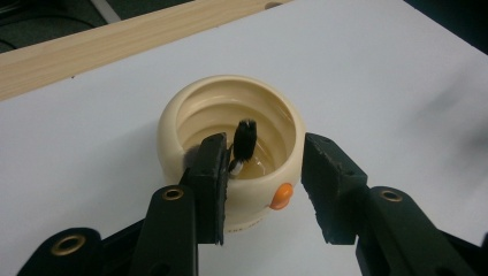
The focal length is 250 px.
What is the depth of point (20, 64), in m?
0.30
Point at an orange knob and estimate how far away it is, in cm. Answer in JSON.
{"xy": [281, 196], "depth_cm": 14.7}
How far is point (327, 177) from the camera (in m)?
0.08
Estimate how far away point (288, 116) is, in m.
0.17
